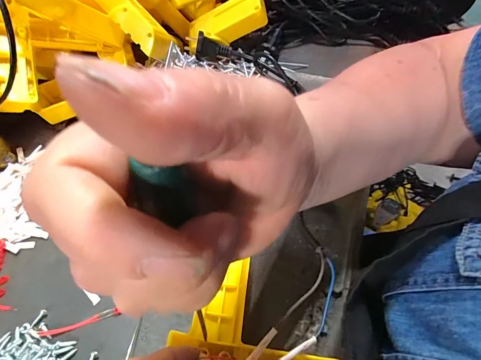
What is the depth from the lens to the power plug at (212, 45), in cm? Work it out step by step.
Edges: (188, 38), (225, 52)
Physical size across the line of sight ≈ 5.1 cm
Size in pixels = sqrt((225 - 188)^2 + (52 - 38)^2) = 40 px
Focal length ≈ 300 px
Depth = focal length * physical size / size in pixels = 300 * 5.1 / 40 = 38.2 cm
